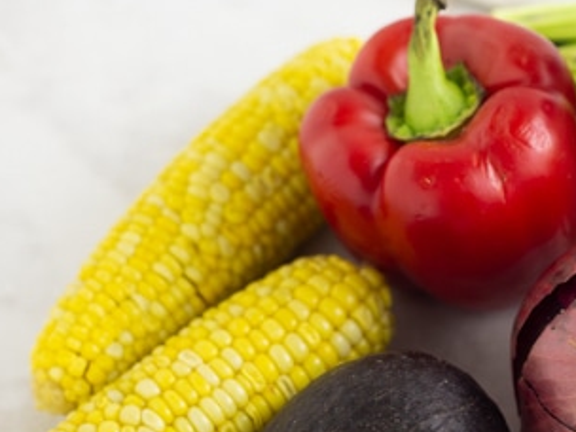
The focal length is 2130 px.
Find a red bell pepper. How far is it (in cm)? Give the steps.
Pixel: (450, 156)
Endpoints: (404, 19), (503, 304)
Span in the image = √((503 − 404)² + (304 − 19)²) = 302 px
Real span ≈ 9.1 cm
Depth = focal length × real span ÷ span in the image = 2130 × 9.1 ÷ 302 = 64.2 cm
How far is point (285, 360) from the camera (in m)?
0.63
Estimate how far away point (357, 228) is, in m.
0.66
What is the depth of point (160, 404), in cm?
61.8
